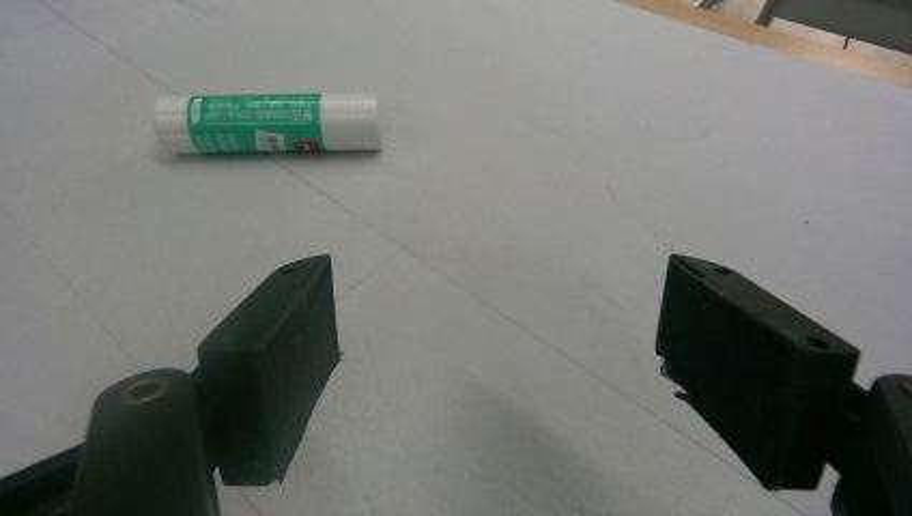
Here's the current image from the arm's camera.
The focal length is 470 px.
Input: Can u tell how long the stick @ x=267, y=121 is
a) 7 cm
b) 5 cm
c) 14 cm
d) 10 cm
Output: d
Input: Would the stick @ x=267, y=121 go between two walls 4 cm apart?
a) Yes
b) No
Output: a
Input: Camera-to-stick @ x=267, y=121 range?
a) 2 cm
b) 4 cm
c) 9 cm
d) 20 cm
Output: d
